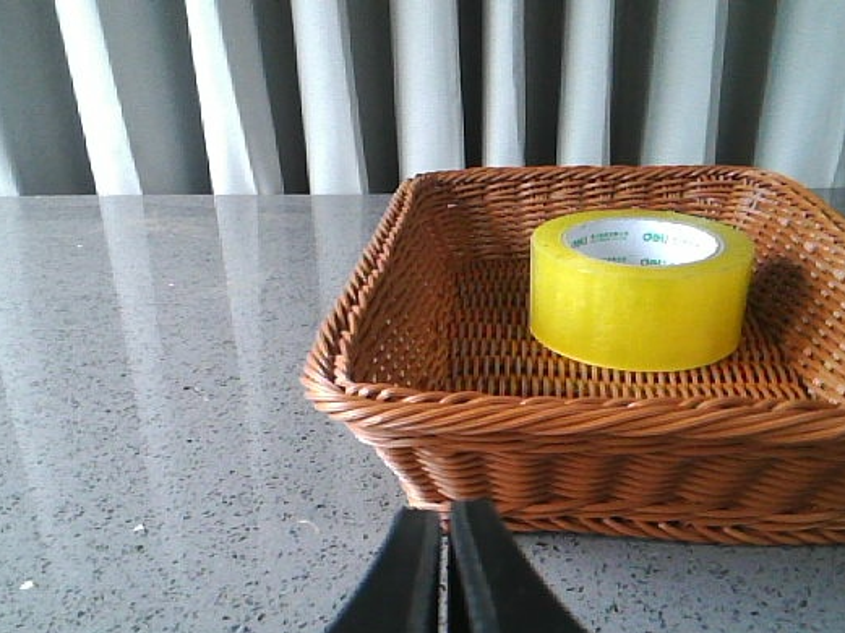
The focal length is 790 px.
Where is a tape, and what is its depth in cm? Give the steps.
Position in the image: (641, 289)
Edge pixels: (529, 287), (746, 294)
Size in the image = √((746 - 529)² + (294 - 287)²) = 217 px
Real size ≈ 10.9 cm
Depth = focal length · real size / size in the image = 790 · 10.9 / 217 = 39.7 cm
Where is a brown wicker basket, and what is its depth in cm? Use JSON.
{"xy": [623, 473], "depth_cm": 26.7}
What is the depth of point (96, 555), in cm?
29.6
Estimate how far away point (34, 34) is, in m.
0.757
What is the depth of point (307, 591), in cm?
27.6
